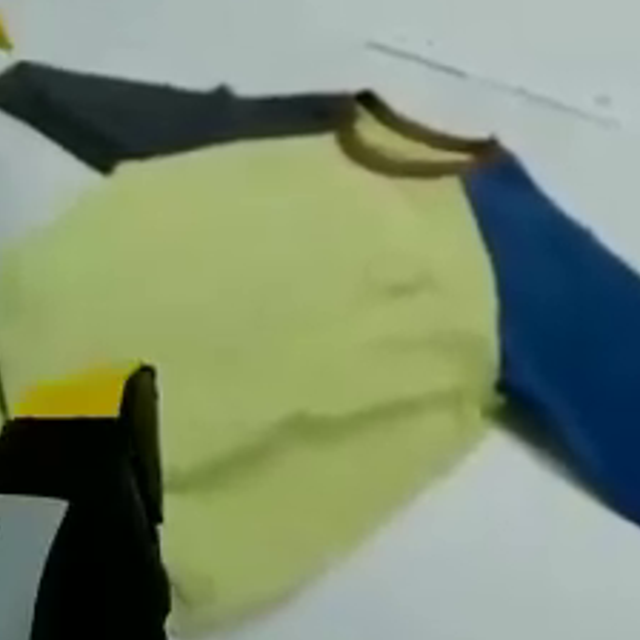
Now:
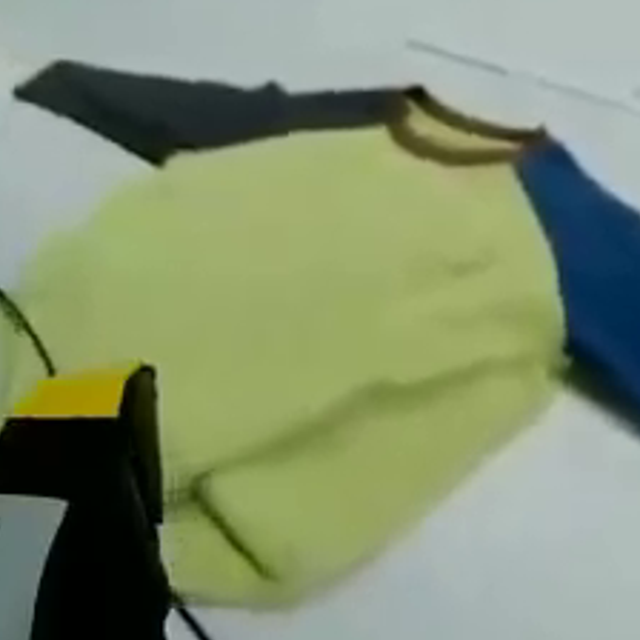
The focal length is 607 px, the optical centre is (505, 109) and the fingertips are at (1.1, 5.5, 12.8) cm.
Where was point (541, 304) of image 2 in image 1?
[477, 332]
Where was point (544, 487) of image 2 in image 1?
[467, 529]
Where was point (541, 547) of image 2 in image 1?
[461, 591]
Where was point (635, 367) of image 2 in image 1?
[569, 405]
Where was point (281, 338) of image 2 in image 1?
[211, 362]
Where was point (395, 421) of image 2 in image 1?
[319, 455]
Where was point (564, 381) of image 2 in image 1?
[495, 419]
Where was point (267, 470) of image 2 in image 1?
[193, 498]
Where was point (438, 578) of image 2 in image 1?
[359, 614]
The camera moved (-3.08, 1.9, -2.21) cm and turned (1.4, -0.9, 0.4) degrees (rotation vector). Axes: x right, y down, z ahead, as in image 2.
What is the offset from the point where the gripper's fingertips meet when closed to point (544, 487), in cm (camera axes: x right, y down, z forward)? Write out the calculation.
In image 1: (467, 529)
Lens distortion: too large to triangulate
Depth ≈ 24.7 cm
Right of the camera ≈ 1.8 cm
Down from the camera ≈ 17.9 cm
Offset = (right, down, depth) − fingertips = (1.8, 17.9, 24.7) − (1.1, 5.5, 12.8) = (0.7, 12.4, 11.9) cm
Is that point where the fingertips would close? no
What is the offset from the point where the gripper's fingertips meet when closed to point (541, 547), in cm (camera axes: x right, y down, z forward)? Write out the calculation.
In image 1: (461, 591)
Lens distortion: too large to triangulate
Depth ≈ 21.9 cm
Right of the camera ≈ 1.6 cm
Down from the camera ≈ 19.5 cm
Offset = (right, down, depth) − fingertips = (1.6, 19.5, 21.9) − (1.1, 5.5, 12.8) = (0.5, 14.0, 9.1) cm
Is that point where the fingertips would close? no
